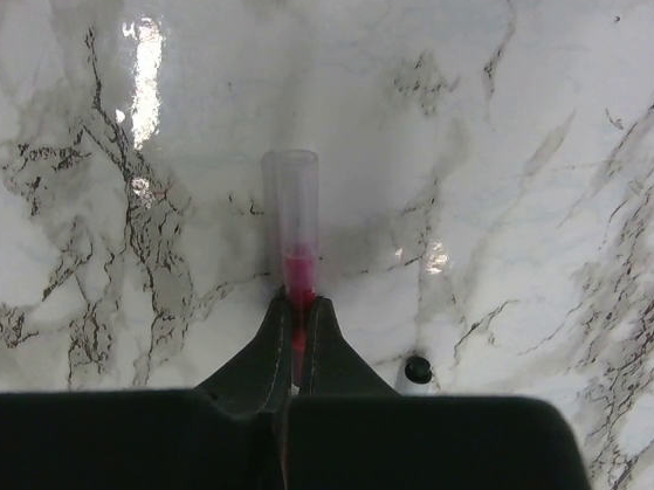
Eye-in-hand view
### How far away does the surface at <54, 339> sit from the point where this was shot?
15.2cm

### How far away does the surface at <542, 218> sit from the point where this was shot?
14.1cm

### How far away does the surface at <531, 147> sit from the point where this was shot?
12.9cm

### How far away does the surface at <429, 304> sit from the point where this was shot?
15.6cm

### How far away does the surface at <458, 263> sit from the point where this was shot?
14.8cm

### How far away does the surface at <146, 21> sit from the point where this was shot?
10.6cm

